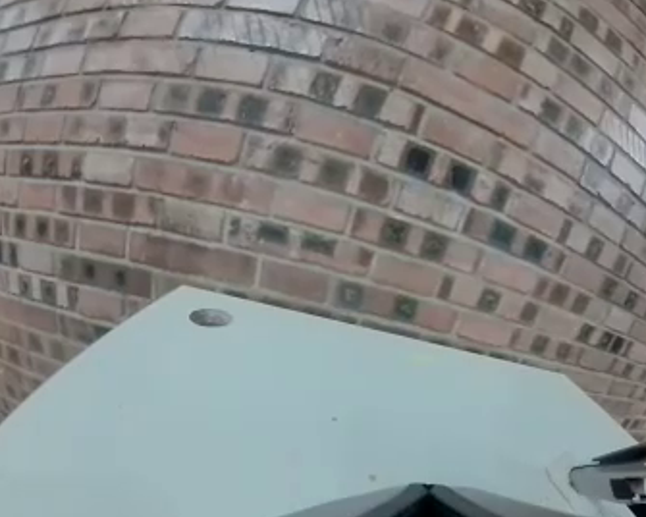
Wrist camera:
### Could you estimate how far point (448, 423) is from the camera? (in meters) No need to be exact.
0.26 m.

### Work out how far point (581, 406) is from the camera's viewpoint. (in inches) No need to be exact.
13 in.

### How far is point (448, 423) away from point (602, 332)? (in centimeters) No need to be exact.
55 cm.

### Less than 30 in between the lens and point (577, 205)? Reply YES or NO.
YES.

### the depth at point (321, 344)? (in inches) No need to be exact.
16 in.

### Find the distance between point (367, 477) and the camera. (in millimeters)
183 mm.

